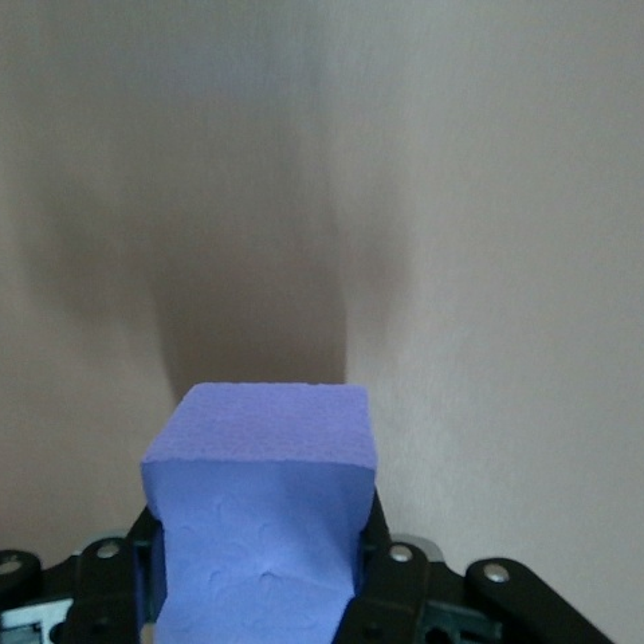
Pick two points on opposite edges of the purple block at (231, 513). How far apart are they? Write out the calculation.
Actual span ~ 5.4 cm
Endpoints: (153, 513), (368, 513)
Span in the image = 368 - 153 = 215 px
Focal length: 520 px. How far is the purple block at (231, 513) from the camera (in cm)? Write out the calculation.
Distance = focal length * actual span / span in the image = 520 * 5.4 / 215 = 13.1 cm
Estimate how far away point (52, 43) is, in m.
0.18
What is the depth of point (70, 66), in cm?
18.1
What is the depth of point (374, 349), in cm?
20.2
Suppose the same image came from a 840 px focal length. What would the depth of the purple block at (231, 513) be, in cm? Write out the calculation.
Distance = focal length * actual span / span in the image = 840 * 5.4 / 215 = 21.1 cm
